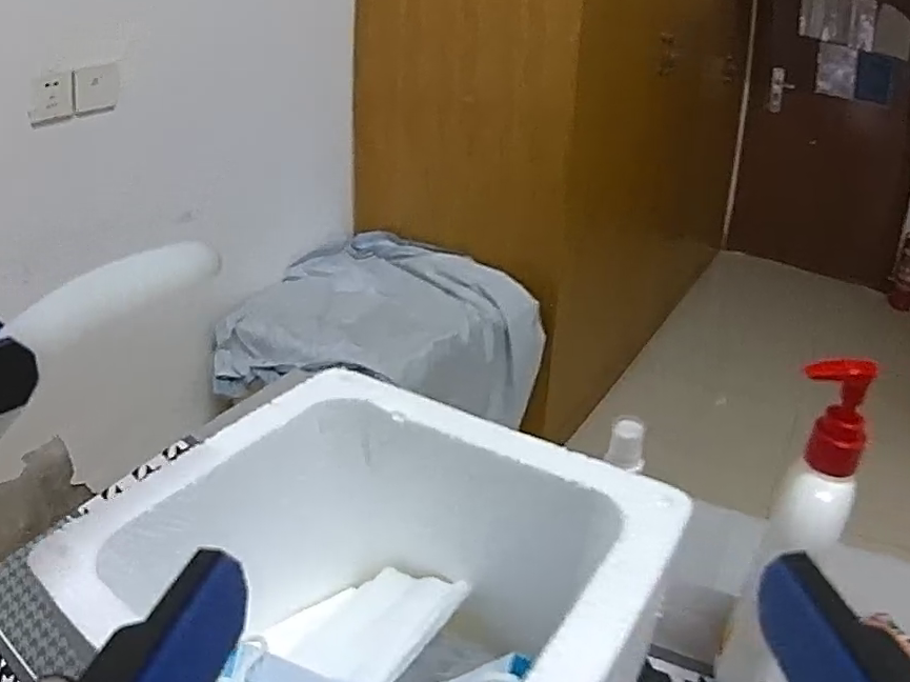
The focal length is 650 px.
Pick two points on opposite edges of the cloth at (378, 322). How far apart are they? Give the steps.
Real size ≈ 67.9 cm
Edge pixels: (239, 307), (544, 340)
Apparent size = √((544 - 239)² + (340 - 307)²) = 307 px
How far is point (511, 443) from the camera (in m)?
0.26
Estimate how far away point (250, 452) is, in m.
0.25
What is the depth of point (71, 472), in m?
1.05
